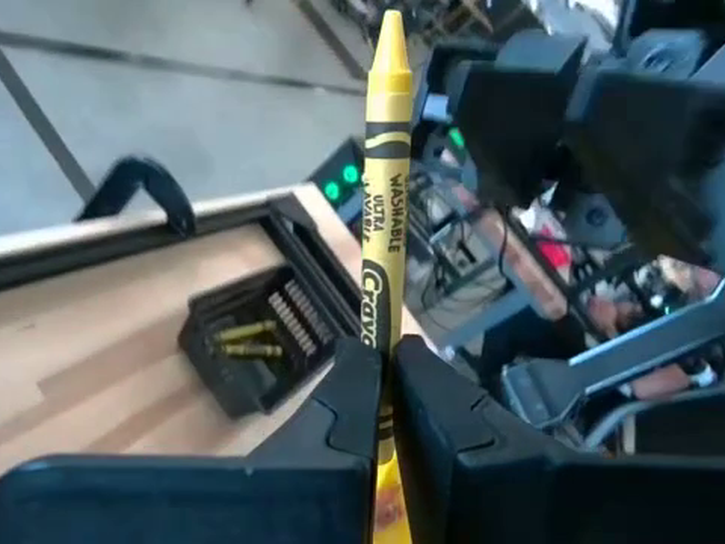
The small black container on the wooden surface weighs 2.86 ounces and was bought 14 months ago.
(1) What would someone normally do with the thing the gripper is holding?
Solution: Draw or color with it.
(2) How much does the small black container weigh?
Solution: 2.86 ounces
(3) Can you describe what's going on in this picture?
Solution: A dark gripper holds a yellow crayon upright close to the camera. Behind it is a light wooden surface with a small black container holding a couple of yellow pieces. The background is a blurry, cluttered workspace with dark equipment and a grey floor.
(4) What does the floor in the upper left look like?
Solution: It is pale grey with darker lines running across it.
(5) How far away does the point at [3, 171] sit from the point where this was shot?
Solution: 1367 mm
